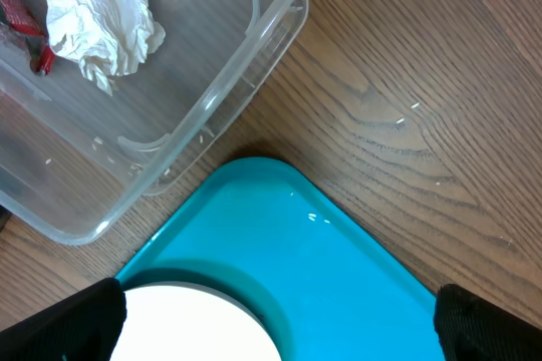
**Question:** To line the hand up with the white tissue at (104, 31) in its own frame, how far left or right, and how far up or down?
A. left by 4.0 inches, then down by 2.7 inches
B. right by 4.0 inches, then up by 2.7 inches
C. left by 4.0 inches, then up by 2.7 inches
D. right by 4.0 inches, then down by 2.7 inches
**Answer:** C.

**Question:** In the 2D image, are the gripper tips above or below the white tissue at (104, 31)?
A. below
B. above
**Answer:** A.

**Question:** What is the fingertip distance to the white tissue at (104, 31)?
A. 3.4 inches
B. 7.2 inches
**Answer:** B.

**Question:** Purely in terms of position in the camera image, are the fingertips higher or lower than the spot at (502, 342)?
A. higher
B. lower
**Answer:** A.

